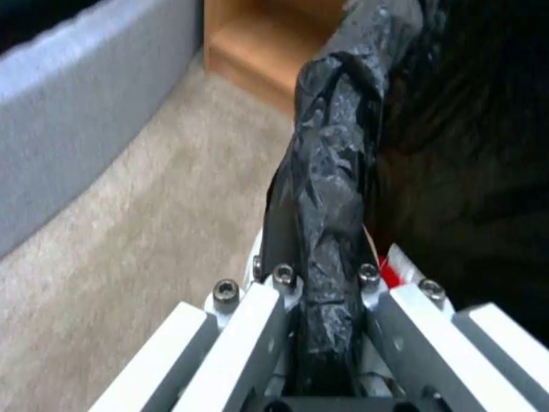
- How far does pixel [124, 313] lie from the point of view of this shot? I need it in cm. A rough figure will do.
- 42 centimetres.
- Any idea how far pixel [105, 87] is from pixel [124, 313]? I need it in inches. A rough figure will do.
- 10 inches.
